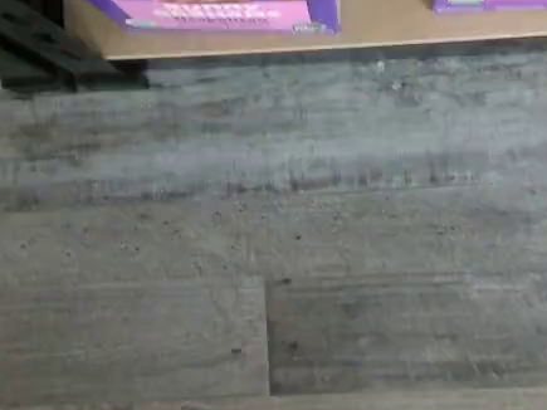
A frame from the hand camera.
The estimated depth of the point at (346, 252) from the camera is 53.9 centimetres.
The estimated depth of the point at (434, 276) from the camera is 53.0 centimetres.
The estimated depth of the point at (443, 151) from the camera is 53.6 centimetres.
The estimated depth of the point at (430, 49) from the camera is 54.3 centimetres.
